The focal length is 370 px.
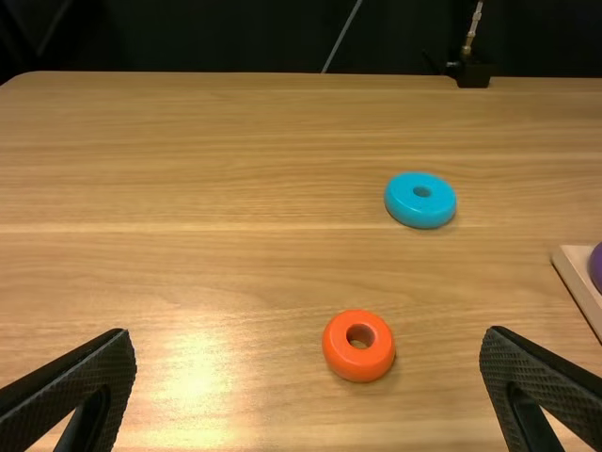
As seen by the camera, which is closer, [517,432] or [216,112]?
[517,432]

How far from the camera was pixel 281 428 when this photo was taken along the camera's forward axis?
0.640 feet

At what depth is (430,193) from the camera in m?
0.323

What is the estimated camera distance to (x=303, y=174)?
370 mm

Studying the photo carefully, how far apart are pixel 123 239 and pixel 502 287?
0.296 metres

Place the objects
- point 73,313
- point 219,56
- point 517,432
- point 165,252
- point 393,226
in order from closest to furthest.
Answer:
1. point 517,432
2. point 73,313
3. point 165,252
4. point 393,226
5. point 219,56

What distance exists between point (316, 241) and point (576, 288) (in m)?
0.188

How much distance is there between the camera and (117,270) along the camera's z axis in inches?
10.75

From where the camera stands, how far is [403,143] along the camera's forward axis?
422 millimetres

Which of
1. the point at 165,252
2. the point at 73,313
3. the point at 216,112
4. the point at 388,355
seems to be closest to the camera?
the point at 388,355

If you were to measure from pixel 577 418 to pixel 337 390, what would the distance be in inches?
6.64

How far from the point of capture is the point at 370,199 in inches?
13.53

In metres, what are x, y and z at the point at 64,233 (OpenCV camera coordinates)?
(-0.198, 0.007, 0.301)

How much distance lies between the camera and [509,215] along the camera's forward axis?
13.07 inches

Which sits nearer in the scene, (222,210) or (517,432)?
(517,432)

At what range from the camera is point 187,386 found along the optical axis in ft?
0.691

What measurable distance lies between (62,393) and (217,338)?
17.7 centimetres

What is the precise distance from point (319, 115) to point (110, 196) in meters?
0.263

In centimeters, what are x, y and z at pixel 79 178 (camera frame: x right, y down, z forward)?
(-22.0, -4.5, 35.7)

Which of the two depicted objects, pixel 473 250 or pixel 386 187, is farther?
pixel 386 187

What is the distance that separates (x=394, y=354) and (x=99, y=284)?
20.8 centimetres

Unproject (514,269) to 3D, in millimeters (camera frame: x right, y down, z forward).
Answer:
(163, 35, 283)

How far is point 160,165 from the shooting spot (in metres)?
0.377
